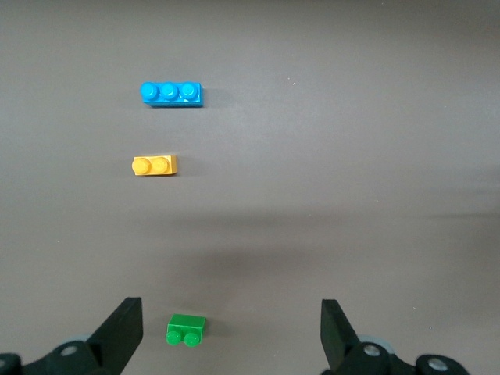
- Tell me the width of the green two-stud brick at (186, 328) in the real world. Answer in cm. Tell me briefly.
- Roughly 6.2 centimetres.
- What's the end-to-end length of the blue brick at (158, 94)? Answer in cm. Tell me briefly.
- 9.6 centimetres or so.
